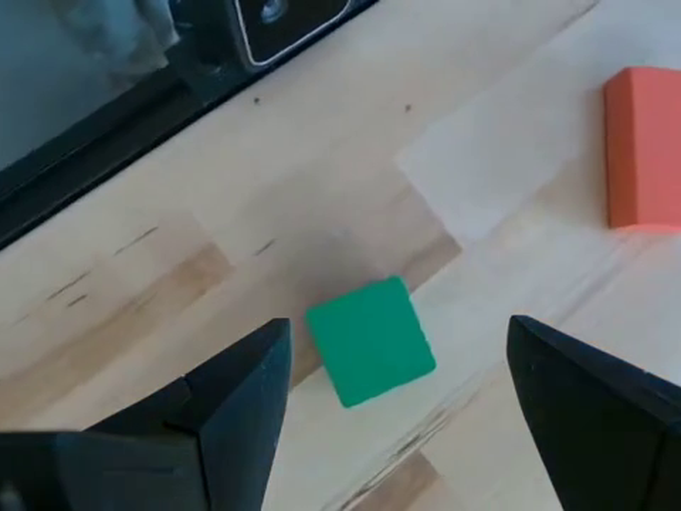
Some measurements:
Checking the point at (483, 39) against the point at (95, 383), the farther from the camera turns out to be the point at (483, 39).
The point at (9, 371) has a depth from the camera of 151 millimetres.
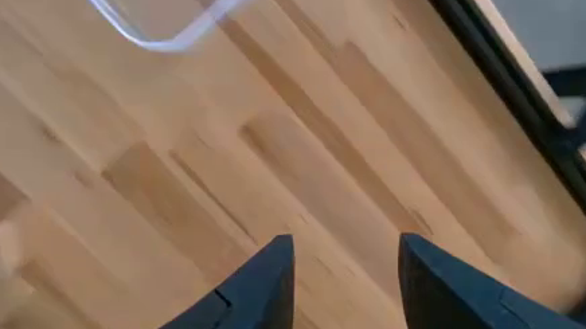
The point at (487, 27) has a depth from the camera of 356 millimetres.
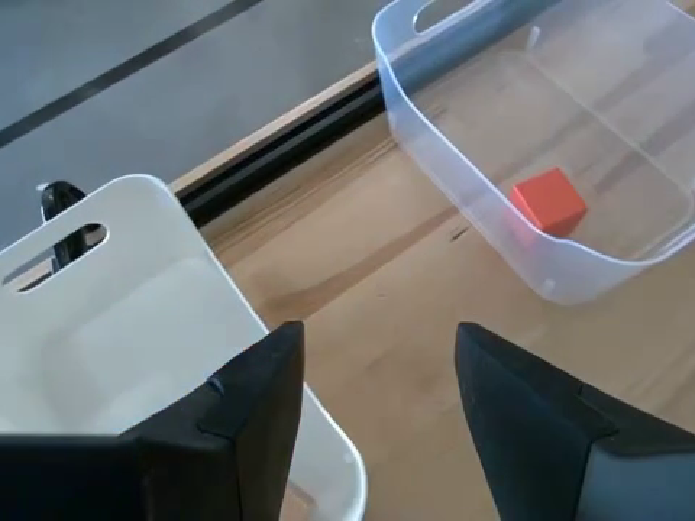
The point at (274, 139) has a depth from the camera of 320 millimetres.
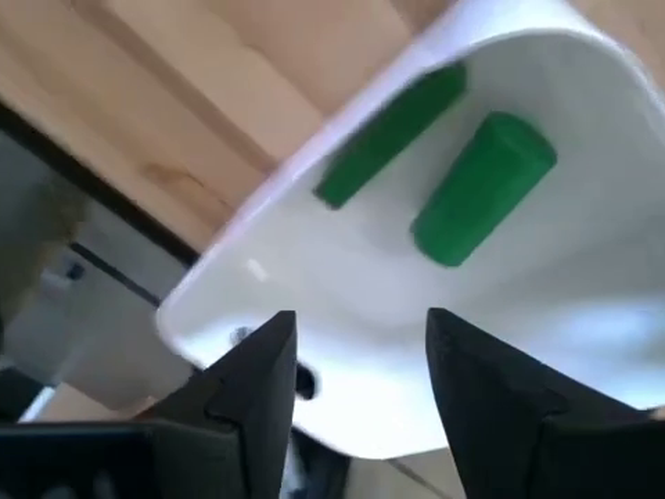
The point at (651, 347) has a depth from the camera of 168 millimetres.
